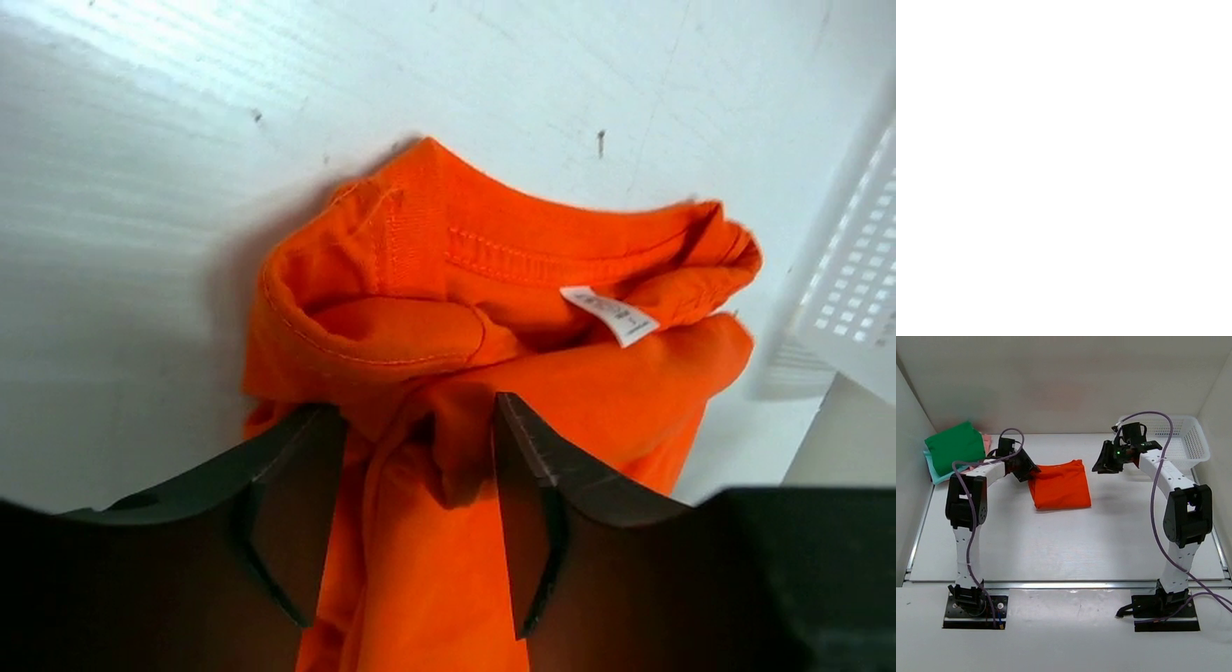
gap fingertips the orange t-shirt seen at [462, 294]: 4 cm
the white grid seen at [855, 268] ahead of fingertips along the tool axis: 21 cm
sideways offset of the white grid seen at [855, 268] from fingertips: right: 30 cm
